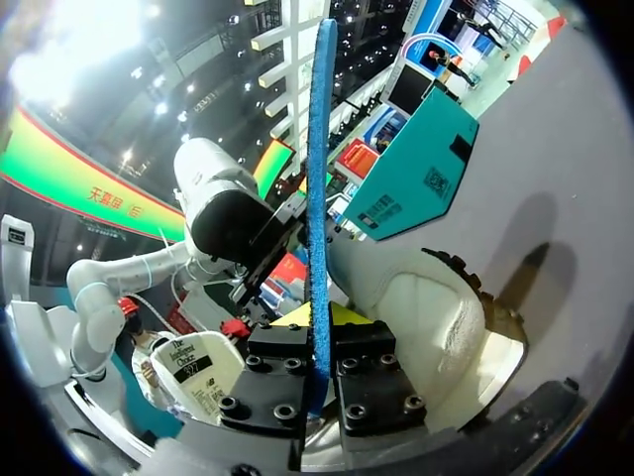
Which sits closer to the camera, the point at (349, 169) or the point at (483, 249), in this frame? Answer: The point at (483, 249)
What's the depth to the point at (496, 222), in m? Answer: Roughly 0.157m
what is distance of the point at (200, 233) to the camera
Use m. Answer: Roughly 0.155m
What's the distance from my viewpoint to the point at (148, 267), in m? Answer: Roughly 0.453m
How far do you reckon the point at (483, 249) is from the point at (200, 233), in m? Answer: Roughly 0.259m
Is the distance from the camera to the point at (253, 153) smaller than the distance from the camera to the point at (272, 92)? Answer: No
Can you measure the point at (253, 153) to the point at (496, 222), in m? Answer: Roughly 8.263m
